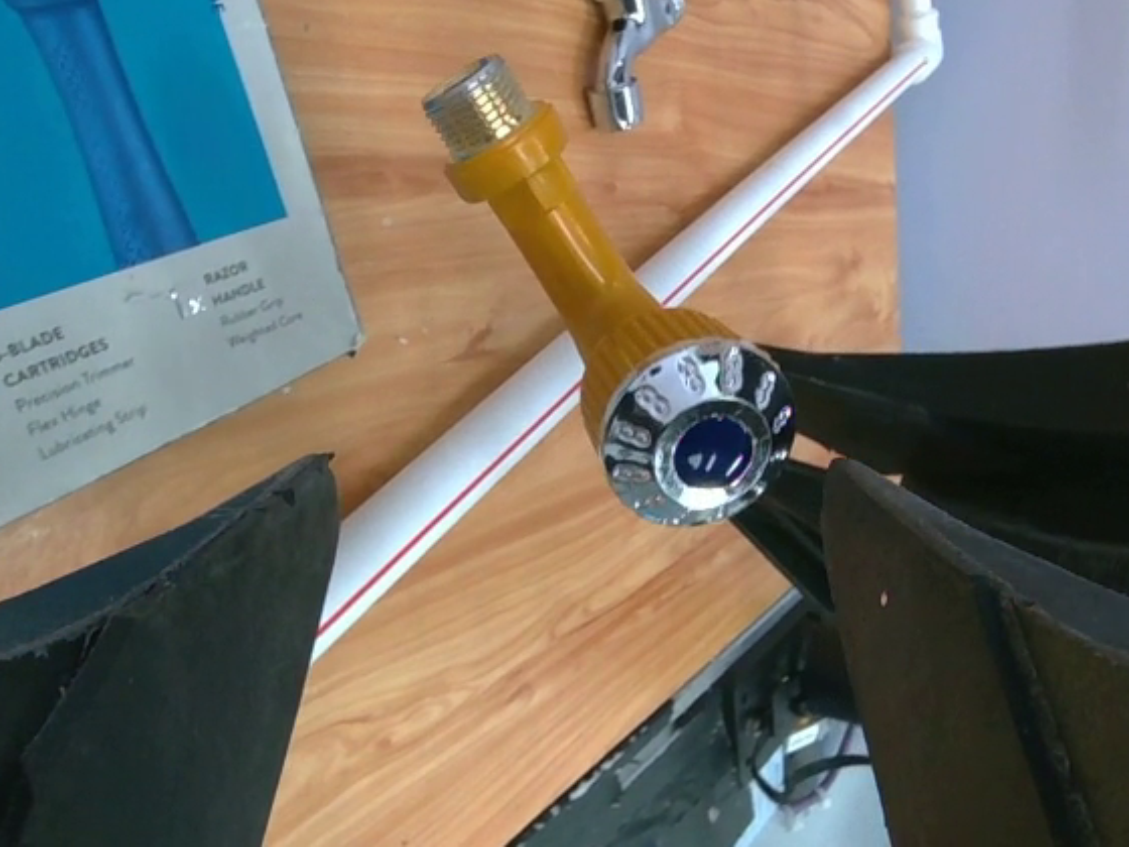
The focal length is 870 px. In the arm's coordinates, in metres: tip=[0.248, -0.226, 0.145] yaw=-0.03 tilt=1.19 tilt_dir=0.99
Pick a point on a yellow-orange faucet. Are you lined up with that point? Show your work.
Yellow-orange faucet: at (686, 394)
Spot straight below the gripper: (165, 437)
Offset right in the image ≈ 0.016 m
Offset up in the image ≈ 0.014 m
Image right, in the arm's axes = (cos(yaw), sin(yaw)) = (cos(-0.03), sin(-0.03)) = (1.000, -0.030)
Image up, in the arm's axes = (-sin(yaw), cos(yaw)) = (0.030, 1.000)
Move = offset right × image right + offset up × image up = 0.016 × (1.000, -0.030) + 0.014 × (0.030, 1.000) = (0.016, 0.014) m
New position = tip + move = (0.248, -0.226) + (0.016, 0.014) = (0.264, -0.212) m
Distance to move = √(0.016² + 0.014²) = 0.021 m
Lined up (within 0.02 m)? 0.021 ≥ 0.02, so no
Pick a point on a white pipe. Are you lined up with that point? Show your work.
White pipe: at (390, 533)
Spot straight below the gripper: (165, 437)
Offset right in the image ≈ 0.059 m
Offset up in the image ≈ -0.030 m
Image right, in the arm's axes = (cos(yaw), sin(yaw)) = (cos(-0.03), sin(-0.03)) = (1.000, -0.030)
Image up, in the arm's axes = (-sin(yaw), cos(yaw)) = (0.030, 1.000)
Move = offset right × image right + offset up × image up = 0.059 × (1.000, -0.030) + (-0.030) × (0.030, 1.000) = (0.058, -0.032) m
New position = tip + move = (0.248, -0.226) + (0.058, -0.032) = (0.306, -0.258) m
Distance to move = √(0.058² + (-0.032)²) = 0.066 m
Lined up (within 0.02 m)? 0.066 ≥ 0.02, so no
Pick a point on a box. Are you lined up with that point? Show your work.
Box: at (21, 222)
Spot straight below the gripper: (165, 437)
Offset right in the image ≈ -0.048 m
Offset up in the image ≈ 0.048 m
Image right, in the arm's axes = (cos(yaw), sin(yaw)) = (cos(-0.03), sin(-0.03)) = (1.000, -0.030)
Image up, in the arm's axes = (-sin(yaw), cos(yaw)) = (0.030, 1.000)
Move = offset right × image right + offset up × image up = -0.048 × (1.000, -0.030) + 0.048 × (0.030, 1.000) = (-0.047, 0.049) m
New position = tip + move = (0.248, -0.226) + (-0.047, 0.049) = (0.201, -0.177) m
Distance to move = √((-0.047)² + 0.049²) = 0.068 m
Lined up (within 0.02 m)? 0.068 ≥ 0.02, so no
